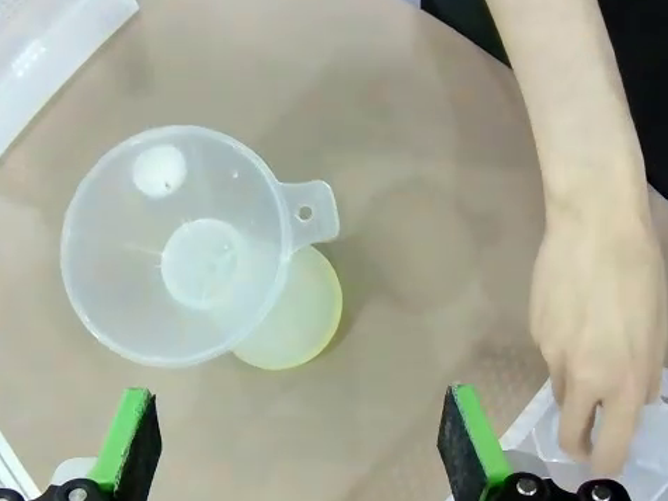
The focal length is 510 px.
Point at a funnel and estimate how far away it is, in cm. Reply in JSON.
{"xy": [191, 265], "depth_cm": 25.3}
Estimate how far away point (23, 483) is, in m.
0.587
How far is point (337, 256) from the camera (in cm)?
40.8
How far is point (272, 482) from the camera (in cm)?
38.3
